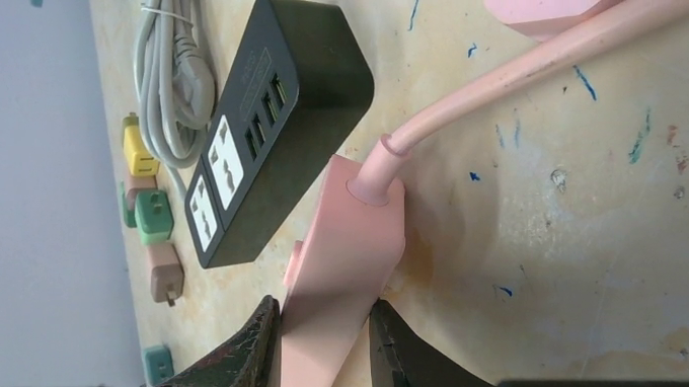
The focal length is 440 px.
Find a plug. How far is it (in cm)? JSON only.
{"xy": [162, 260], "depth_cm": 41.5}
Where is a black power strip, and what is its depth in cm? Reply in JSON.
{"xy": [297, 95], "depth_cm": 14.5}
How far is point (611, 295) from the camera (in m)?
0.102
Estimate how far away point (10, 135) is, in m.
0.653
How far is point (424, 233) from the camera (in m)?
0.149
